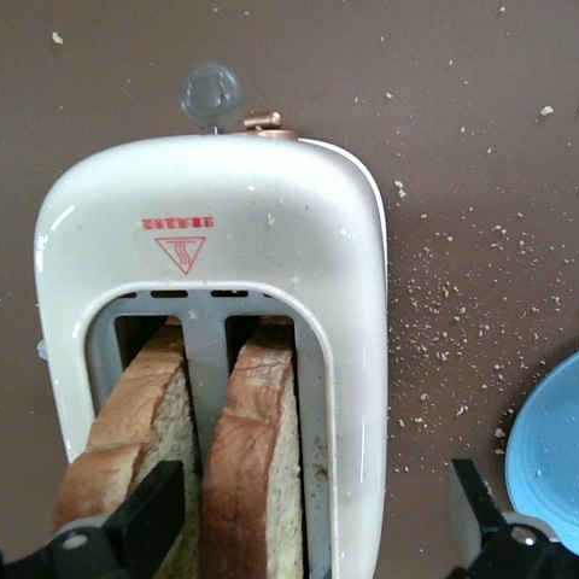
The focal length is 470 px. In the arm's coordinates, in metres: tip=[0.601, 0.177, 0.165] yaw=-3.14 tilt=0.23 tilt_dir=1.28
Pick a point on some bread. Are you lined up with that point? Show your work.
Bread: at (252, 491)
Spot straight below the gripper: (321, 450)
Offset right in the picture ≈ -0.015 m
Offset up in the picture ≈ 0.015 m, ignoring height (the point only appears below the landing spot because of the viewpoint)
Picture right, in the arm's axes = (cos(yaw), sin(yaw)) = (cos(-3.14), sin(-3.14)) = (-1.000, -0.002)
Picture up, in the arm's axes = (-sin(yaw), cos(yaw)) = (0.002, -1.000)
Move = offset right × picture right + offset up × picture up = -0.015 × (-1.000, -0.002) + 0.015 × (0.002, -1.000) = (0.015, -0.015) m
Target = tip + move = (0.601, 0.177) + (0.015, -0.015) = (0.616, 0.162) m
Distance to move = √(0.015² + (-0.015)²) = 0.021 m
Lined up (within 0.02 m)? 0.021 ≥ 0.02, so no
